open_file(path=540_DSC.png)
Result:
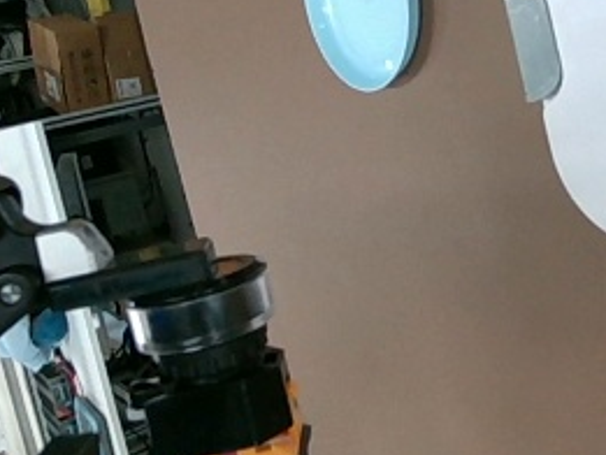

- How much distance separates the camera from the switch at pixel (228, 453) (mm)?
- 243 millimeters.
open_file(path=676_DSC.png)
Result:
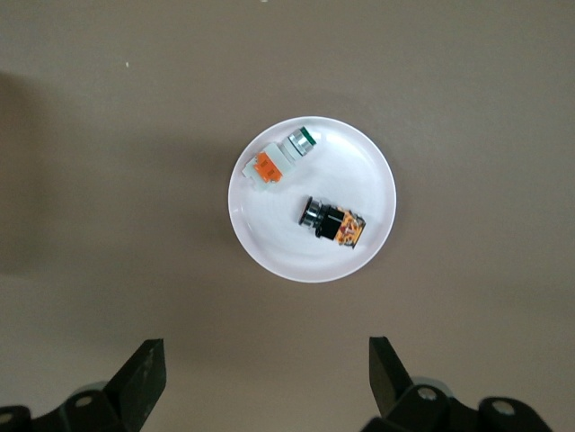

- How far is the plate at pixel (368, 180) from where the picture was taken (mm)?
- 383 millimeters.
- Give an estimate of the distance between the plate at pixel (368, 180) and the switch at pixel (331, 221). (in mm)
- 62 millimeters.
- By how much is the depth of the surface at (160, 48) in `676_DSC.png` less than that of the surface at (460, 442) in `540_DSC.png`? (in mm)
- 562 millimeters.
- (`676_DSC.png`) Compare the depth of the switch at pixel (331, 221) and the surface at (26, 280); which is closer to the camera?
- The switch at pixel (331, 221).
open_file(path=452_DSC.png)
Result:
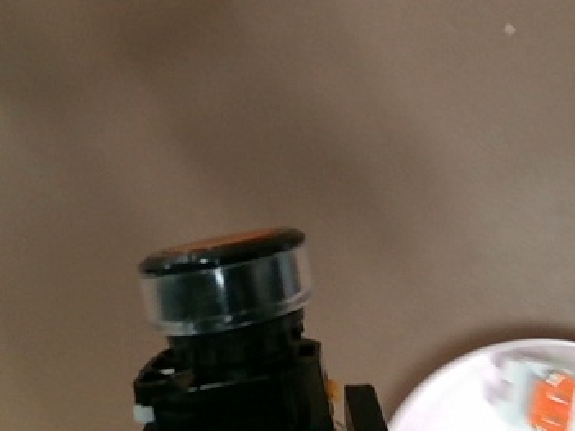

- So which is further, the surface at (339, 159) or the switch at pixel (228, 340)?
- The surface at (339, 159).
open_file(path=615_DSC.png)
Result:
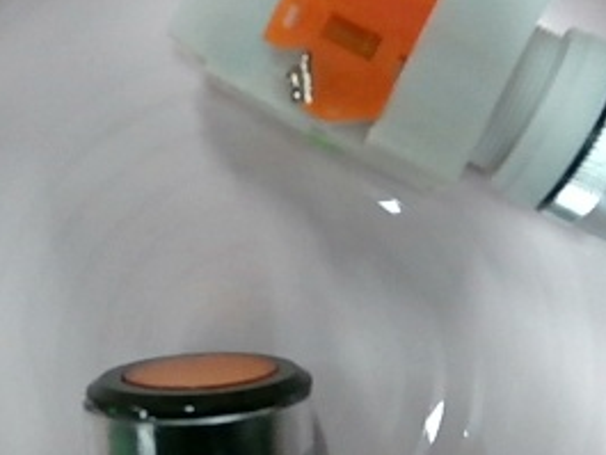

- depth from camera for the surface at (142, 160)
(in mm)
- 152 millimeters.
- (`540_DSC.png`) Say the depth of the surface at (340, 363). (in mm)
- 1145 millimeters.
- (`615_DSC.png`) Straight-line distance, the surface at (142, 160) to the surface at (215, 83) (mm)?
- 18 millimeters.
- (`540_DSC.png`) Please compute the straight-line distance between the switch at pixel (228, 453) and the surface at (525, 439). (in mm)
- 654 millimeters.
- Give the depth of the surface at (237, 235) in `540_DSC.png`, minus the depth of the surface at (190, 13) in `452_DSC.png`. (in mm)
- 943 millimeters.
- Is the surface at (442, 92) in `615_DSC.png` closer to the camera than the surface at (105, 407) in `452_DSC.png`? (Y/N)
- Y.
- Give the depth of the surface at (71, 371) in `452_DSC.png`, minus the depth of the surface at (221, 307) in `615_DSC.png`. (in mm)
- 253 millimeters.
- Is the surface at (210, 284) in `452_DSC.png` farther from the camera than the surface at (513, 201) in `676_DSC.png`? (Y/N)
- N.
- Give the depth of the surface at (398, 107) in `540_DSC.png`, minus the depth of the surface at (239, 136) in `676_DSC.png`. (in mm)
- 477 millimeters.
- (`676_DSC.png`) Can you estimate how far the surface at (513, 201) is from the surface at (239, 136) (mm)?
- 310 millimeters.
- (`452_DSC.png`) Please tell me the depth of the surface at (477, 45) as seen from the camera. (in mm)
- 345 millimeters.
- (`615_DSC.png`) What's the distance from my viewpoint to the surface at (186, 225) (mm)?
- 152 millimeters.
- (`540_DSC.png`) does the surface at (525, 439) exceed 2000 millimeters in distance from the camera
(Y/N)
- N.
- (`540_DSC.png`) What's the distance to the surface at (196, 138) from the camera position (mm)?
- 1356 millimeters.
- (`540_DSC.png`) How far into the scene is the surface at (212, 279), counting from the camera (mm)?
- 223 millimeters.
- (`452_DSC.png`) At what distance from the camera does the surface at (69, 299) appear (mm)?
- 403 millimeters.
